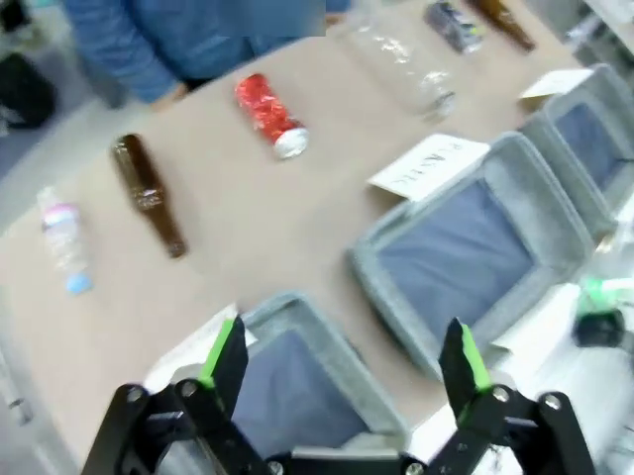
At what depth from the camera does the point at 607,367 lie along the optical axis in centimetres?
58.9

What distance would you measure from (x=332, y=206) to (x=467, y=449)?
1.392ft

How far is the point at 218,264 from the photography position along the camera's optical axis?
1.505 feet

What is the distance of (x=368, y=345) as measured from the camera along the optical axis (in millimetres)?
446

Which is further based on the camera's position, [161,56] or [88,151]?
[88,151]

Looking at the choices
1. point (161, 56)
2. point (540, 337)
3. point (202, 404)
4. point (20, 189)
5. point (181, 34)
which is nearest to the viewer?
point (202, 404)

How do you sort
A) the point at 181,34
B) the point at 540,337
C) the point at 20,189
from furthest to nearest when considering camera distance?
the point at 20,189 → the point at 181,34 → the point at 540,337

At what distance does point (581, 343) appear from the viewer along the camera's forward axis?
59.0 centimetres

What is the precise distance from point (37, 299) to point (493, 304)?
678 millimetres

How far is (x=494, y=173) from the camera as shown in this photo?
1.566ft

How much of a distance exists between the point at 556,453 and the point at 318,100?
534 millimetres

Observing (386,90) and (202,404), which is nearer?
(202,404)

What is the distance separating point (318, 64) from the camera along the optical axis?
53.7 centimetres

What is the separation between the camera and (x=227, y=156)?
0.494 m

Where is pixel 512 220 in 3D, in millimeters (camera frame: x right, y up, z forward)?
(294, 34, 486)

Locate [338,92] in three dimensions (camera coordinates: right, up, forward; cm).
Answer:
(3.3, 23.4, 52.6)

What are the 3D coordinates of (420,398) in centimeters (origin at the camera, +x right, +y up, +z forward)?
(13.7, -20.7, 43.3)

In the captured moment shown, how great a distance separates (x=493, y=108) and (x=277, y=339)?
50.8 centimetres

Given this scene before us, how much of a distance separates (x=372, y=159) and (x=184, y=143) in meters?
0.278

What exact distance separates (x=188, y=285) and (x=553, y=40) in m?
0.883

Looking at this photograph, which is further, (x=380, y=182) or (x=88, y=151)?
(x=88, y=151)

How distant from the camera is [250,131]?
505 millimetres

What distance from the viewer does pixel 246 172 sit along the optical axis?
0.490 meters
